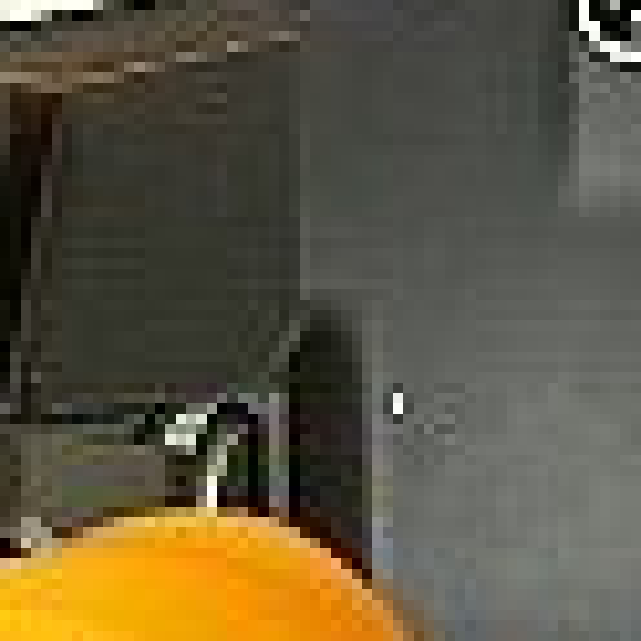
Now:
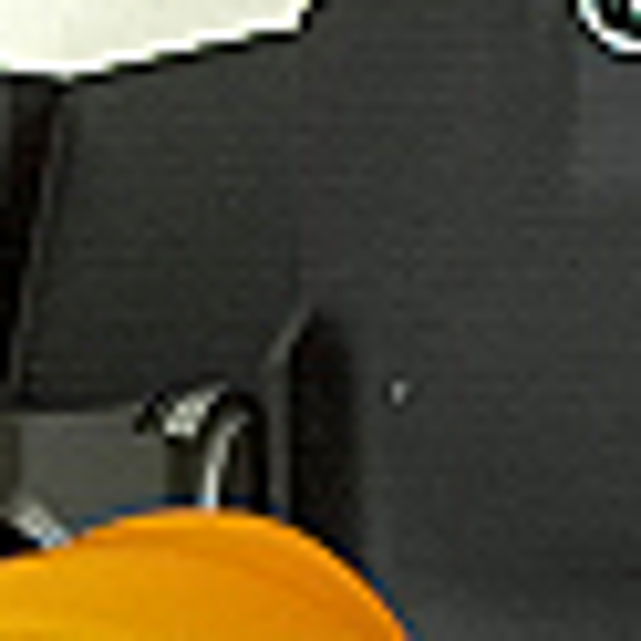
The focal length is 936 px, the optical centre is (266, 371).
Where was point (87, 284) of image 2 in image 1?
[87, 293]
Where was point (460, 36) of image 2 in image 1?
[458, 46]
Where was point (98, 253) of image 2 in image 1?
[97, 262]
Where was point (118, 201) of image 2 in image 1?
[118, 211]
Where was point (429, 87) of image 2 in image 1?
[428, 98]
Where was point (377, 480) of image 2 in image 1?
[378, 490]
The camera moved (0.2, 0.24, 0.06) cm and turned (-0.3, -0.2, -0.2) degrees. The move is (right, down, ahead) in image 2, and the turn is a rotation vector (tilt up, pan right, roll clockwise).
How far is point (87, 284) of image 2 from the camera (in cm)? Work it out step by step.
Same point in image 1: (87, 293)
Lens distortion: small
Corrected for the turn = (87, 293) rotated by (0.3, 0.2, 0.2) degrees = (91, 287)
Shift in x = 91 − 87 = 4 px, too small to triangulate
Depth ≈ 57.0 cm
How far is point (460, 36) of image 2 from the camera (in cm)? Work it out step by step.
Same point in image 1: (458, 46)
Lens distortion: small
Corrected for the turn = (458, 46) rotated by (0.3, 0.2, 0.2) degrees = (463, 41)
Shift in y = 41 − 36 = 5 px, too small to triangulate
Depth ≈ 46.8 cm
